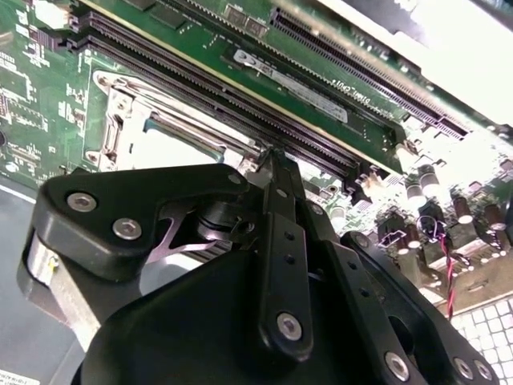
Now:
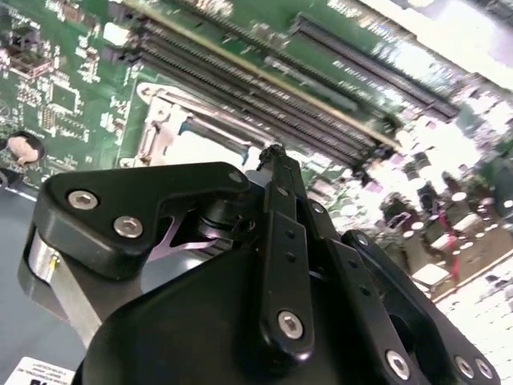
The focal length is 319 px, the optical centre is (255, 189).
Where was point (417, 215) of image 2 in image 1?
[416, 231]
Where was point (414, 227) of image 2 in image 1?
[410, 245]
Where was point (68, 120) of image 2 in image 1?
[23, 107]
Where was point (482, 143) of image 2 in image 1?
[503, 160]
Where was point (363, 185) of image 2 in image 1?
[353, 203]
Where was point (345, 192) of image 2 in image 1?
[335, 202]
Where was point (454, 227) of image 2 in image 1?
[455, 251]
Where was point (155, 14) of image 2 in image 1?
out of view
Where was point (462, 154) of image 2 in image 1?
[476, 171]
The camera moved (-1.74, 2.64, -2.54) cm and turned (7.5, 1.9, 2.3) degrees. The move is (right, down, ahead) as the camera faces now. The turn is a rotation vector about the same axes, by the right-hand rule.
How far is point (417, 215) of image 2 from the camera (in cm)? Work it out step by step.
Match in image 1: (416, 231)
Lens distortion: small
Corrected for the turn = (416, 231) rotated by (-7.5, -1.9, -2.3) degrees = (409, 267)
Disparity in y = 267 - 215 = 52 px
Pixels from centre = 267 - 189 = 78 px
Depth = (focal length · move down - pixels from centre · move ahead) / disparity = (319 · 2.64 - 78 · (-2.54)) / 52 = (842.16 - (-198.12)) / 52 = 1040.28 / 52 = 20.0 cm
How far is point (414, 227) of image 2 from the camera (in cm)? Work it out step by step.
Match in image 1: (410, 245)
Lens distortion: small
Corrected for the turn = (410, 245) rotated by (-7.5, -1.9, -2.3) degrees = (405, 282)
Disparity in y = 282 - 227 = 55 px
Pixels from centre = 282 - 189 = 93 px
Depth = (focal length · move down - pixels from centre · move ahead) / disparity = (319 · 2.64 - 93 · (-2.54)) / 55 = (842.16 - (-236.22)) / 55 = 1078.38 / 55 = 19.6 cm
